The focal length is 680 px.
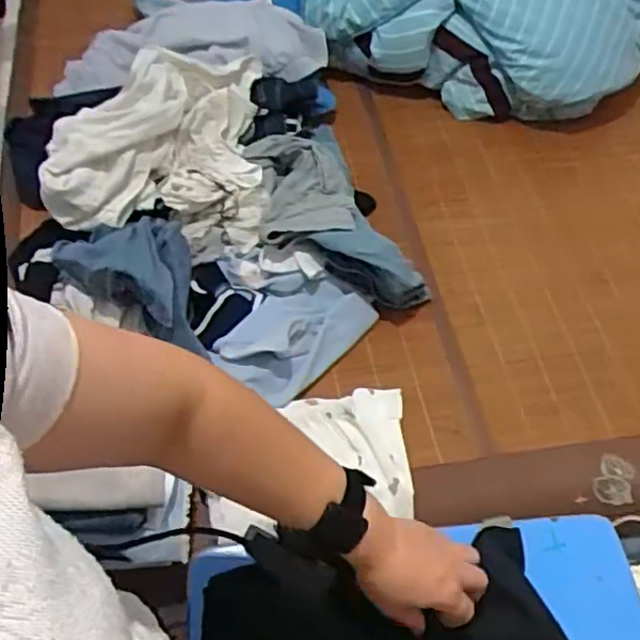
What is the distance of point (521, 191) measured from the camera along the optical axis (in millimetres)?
1367

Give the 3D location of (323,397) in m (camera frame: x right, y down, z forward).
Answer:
(0.006, 0.117, 1.034)

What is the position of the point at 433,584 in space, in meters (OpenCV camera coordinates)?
(0.085, 0.198, 0.511)

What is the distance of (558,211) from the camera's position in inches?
52.69

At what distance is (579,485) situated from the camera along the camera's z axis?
1.012 meters

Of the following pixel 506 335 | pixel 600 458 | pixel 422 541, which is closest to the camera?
pixel 422 541

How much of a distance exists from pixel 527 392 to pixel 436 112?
2.237ft

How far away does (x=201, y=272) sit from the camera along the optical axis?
1.069 metres

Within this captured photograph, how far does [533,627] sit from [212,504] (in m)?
0.469

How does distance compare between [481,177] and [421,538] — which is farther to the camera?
[481,177]

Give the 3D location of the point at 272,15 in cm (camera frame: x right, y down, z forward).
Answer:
(-9.3, -59.7, 133.7)

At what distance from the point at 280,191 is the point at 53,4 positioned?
74.6 cm

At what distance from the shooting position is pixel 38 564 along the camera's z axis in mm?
239

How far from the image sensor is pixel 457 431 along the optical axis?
105.0 centimetres

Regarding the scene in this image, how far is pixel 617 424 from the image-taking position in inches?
42.01

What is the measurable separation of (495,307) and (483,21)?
1.894ft

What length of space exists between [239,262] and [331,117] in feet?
1.539

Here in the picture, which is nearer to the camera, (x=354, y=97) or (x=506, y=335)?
(x=506, y=335)

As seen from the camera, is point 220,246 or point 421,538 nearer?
point 421,538

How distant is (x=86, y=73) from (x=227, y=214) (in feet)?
1.489

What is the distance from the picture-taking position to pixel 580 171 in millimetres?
1401

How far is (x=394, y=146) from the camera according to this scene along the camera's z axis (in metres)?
1.437

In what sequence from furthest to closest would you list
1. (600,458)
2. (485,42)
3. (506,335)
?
(485,42), (506,335), (600,458)
